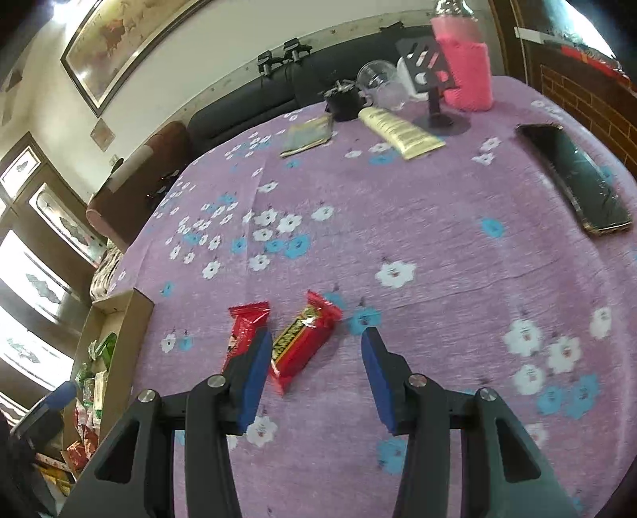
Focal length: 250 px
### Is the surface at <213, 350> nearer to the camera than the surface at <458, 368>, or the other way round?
the surface at <458, 368>

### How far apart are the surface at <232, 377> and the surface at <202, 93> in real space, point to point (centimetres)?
about 188.0 centimeters

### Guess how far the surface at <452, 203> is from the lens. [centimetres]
about 17.0 centimeters

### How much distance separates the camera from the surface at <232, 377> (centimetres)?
about 7.9 centimeters

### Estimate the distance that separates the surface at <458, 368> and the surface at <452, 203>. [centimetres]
about 12.7 centimeters

